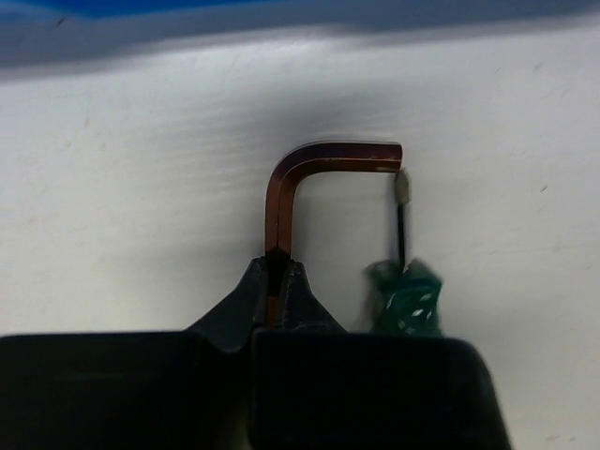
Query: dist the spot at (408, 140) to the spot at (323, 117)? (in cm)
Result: 3.2 centimeters.
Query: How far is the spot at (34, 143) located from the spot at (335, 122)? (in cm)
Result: 10.8 centimeters.
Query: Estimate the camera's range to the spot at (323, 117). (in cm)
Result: 12.9 centimeters.
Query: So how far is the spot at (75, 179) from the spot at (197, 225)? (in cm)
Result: 4.8 centimeters.
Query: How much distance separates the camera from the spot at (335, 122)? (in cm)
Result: 13.0 centimeters.
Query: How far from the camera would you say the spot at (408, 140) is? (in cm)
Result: 13.3 centimeters.
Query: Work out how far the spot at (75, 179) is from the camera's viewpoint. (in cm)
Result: 13.6 centimeters.
